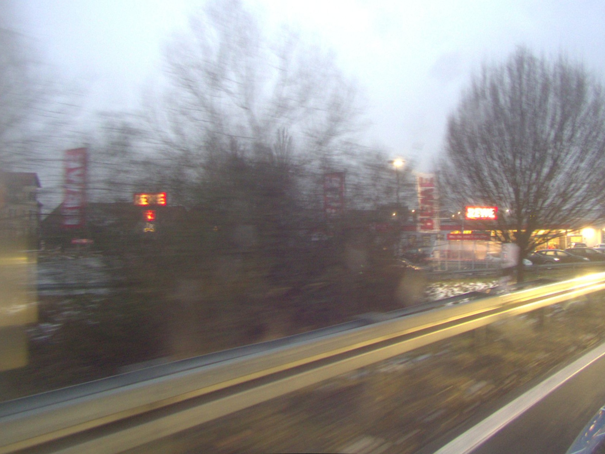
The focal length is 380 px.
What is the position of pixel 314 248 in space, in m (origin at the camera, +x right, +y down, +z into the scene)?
(0.19, 0.32, 5.80)

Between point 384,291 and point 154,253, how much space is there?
37.0ft

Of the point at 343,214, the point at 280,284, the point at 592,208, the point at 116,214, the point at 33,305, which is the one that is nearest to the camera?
the point at 116,214

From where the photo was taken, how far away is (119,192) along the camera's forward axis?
4648 mm

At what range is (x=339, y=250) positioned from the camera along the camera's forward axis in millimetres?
5413

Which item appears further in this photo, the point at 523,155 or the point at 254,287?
the point at 254,287

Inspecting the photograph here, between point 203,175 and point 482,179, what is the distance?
1159cm

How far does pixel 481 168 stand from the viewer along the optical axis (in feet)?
40.8

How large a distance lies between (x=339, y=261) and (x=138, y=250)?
104 inches

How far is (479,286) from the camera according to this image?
884 inches

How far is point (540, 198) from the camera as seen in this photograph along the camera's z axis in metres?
11.4

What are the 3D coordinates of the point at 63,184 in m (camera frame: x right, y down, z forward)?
(-4.20, -0.72, 6.70)

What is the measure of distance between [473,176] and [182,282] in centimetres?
915

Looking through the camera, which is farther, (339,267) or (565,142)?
(565,142)

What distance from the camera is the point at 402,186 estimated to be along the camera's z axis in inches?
242

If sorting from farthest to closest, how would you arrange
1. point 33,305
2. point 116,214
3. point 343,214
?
point 33,305 → point 343,214 → point 116,214

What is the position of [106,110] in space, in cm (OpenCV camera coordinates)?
(-220, -126, 426)

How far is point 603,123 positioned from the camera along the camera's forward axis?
961cm

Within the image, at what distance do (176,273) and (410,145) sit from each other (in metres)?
4.07

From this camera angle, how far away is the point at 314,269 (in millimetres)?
5842

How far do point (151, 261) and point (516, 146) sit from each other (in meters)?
10.3

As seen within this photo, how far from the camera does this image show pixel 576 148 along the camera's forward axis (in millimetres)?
11247

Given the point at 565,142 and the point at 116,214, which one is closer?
the point at 116,214
